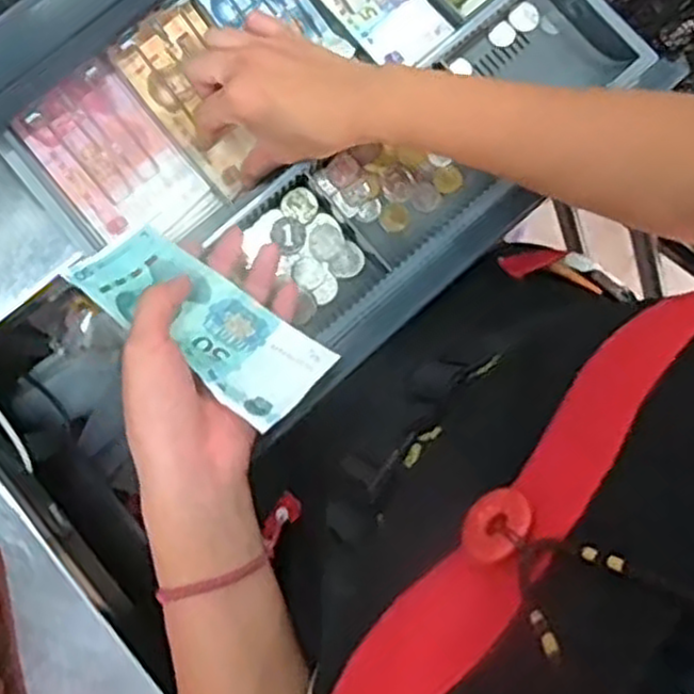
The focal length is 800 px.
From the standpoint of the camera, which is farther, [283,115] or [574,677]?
[283,115]

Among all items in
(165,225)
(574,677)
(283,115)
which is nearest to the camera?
(574,677)

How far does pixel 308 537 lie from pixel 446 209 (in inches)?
8.98

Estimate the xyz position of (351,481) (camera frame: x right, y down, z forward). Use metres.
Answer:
(0.000, 0.064, 0.421)

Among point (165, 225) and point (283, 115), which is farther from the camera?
point (165, 225)

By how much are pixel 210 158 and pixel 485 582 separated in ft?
1.188

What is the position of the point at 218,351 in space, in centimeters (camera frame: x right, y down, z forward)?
(-7.2, 0.1, 44.1)

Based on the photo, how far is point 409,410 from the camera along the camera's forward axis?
0.420 m

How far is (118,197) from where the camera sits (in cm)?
53.9

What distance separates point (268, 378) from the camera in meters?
0.430

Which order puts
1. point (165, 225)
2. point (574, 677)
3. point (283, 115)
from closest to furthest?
point (574, 677) < point (283, 115) < point (165, 225)

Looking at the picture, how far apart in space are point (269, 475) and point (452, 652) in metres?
0.245

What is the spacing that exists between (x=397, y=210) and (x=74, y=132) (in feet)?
0.754

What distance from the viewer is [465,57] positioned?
55.8 centimetres

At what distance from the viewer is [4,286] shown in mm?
570

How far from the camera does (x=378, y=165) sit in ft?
1.785

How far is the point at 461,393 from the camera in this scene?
1.337ft

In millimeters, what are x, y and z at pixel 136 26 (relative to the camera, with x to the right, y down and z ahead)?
(-144, -220, 507)

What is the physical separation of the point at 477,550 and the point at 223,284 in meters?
0.232

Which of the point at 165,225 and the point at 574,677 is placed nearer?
the point at 574,677

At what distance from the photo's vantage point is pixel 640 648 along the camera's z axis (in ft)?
0.723

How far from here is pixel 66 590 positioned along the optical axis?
56.8 cm

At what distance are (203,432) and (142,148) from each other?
0.236m
